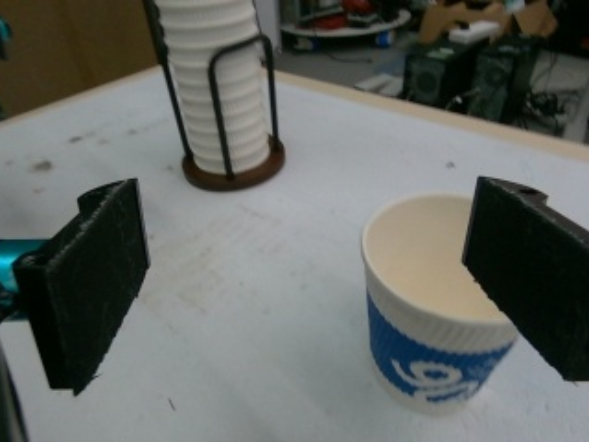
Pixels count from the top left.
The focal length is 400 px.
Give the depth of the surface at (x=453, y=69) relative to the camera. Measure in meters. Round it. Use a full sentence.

In this image, the depth of the surface at (x=453, y=69) is roughly 1.53 metres.

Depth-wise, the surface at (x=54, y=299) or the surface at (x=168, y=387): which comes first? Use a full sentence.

For the surface at (x=54, y=299) versus the surface at (x=168, y=387), closer to the camera is the surface at (x=54, y=299).

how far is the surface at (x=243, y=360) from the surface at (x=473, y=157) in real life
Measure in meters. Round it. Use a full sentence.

From the surface at (x=473, y=157) to the surface at (x=243, y=360) it is 0.30 metres.

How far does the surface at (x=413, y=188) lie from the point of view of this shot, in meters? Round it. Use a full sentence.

From the lens, the surface at (x=413, y=188) is about 0.36 metres away.

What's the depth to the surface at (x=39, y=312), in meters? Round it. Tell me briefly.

The camera depth at the surface at (x=39, y=312) is 0.06 metres.

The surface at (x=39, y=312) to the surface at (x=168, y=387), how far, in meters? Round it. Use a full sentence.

In the real scene, the surface at (x=39, y=312) and the surface at (x=168, y=387) are separated by 0.19 metres, point to point.

